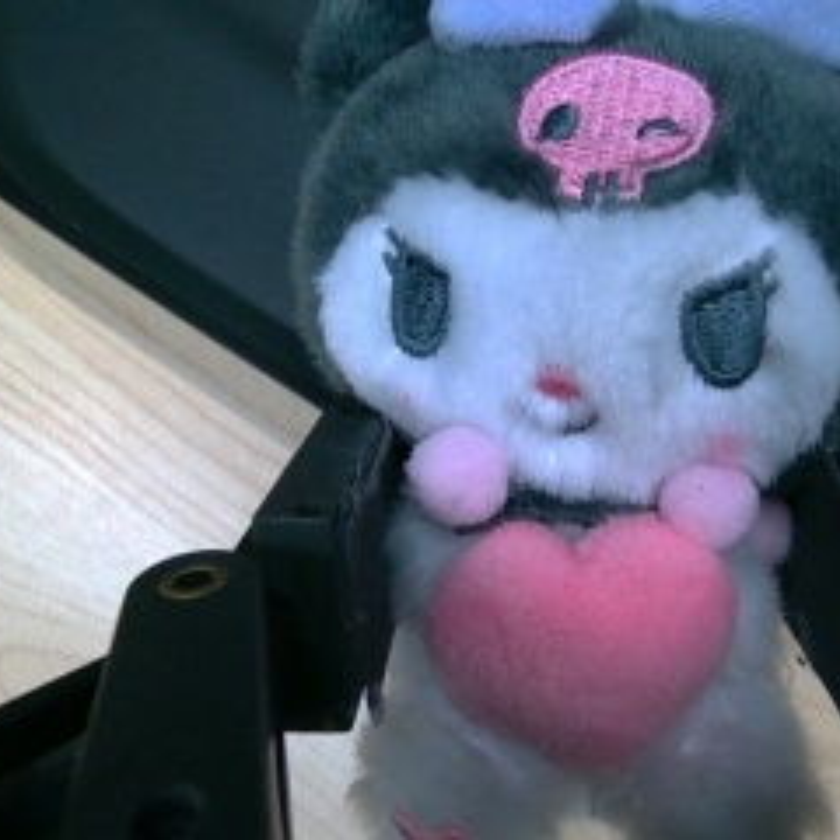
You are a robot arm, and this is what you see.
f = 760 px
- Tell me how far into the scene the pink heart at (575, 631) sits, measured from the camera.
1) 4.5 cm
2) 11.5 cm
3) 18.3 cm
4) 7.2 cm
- 4)
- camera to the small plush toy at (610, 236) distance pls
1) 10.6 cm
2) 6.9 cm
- 2)
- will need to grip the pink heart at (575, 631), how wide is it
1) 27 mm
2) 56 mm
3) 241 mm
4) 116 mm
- 1)
